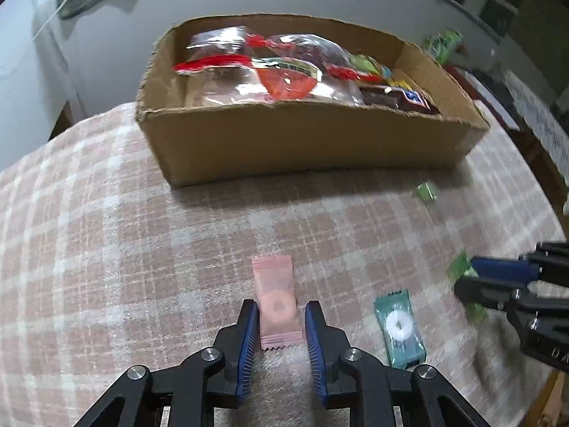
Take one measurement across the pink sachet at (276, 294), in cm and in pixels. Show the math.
Physical size ≈ 4.9 cm
Edges: (273, 255), (282, 346)
Apparent size = √((282 - 273)² + (346 - 255)²) = 91 px
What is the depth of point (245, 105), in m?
0.094
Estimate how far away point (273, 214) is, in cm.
14.7
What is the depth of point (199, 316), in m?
0.119
